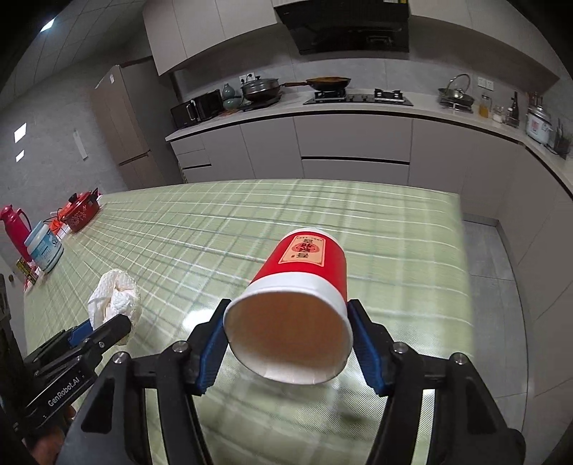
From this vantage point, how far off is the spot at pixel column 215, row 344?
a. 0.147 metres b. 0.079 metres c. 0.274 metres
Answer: b
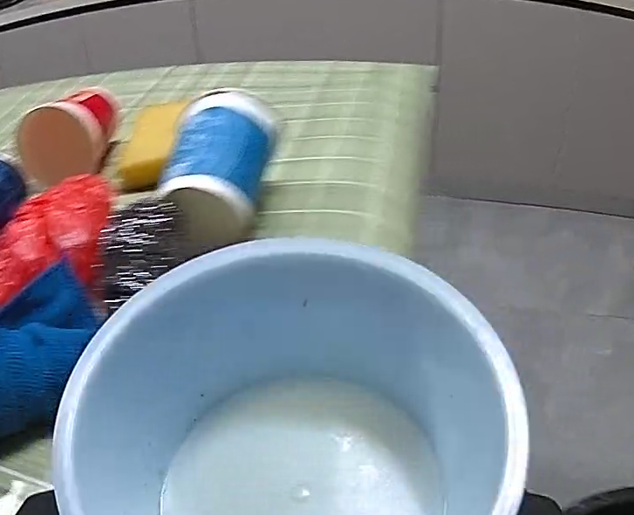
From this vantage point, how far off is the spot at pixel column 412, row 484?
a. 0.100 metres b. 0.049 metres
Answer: a
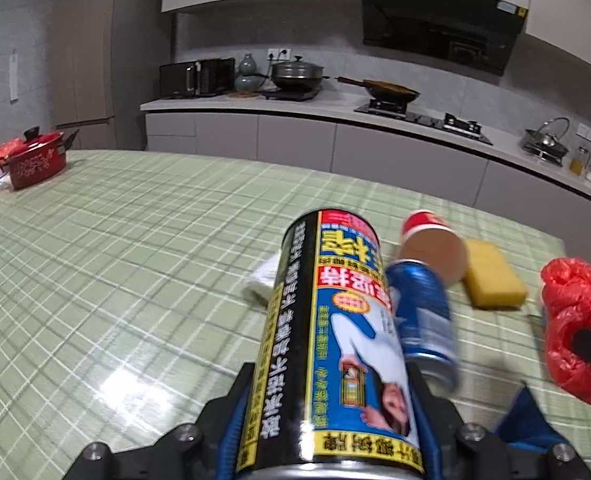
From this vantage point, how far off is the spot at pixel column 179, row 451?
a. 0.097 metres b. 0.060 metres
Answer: b
